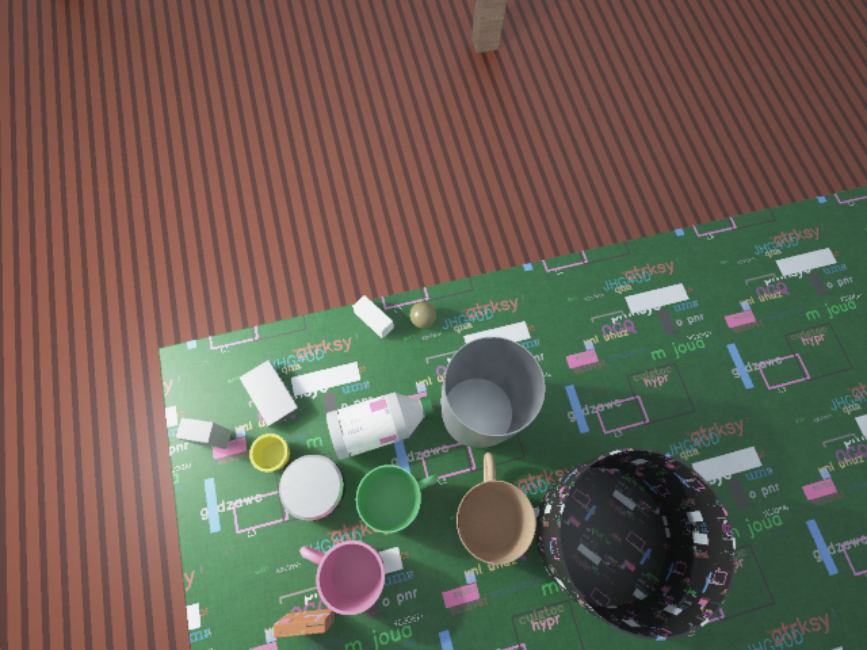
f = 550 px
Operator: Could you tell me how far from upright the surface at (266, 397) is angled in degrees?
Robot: 90°
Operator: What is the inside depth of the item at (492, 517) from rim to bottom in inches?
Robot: 3.1 inches
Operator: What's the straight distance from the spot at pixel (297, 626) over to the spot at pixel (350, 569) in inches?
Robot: 4.2 inches
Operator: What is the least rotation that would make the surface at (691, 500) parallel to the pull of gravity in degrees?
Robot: 2°
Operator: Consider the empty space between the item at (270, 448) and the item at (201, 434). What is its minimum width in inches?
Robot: 1.7 inches
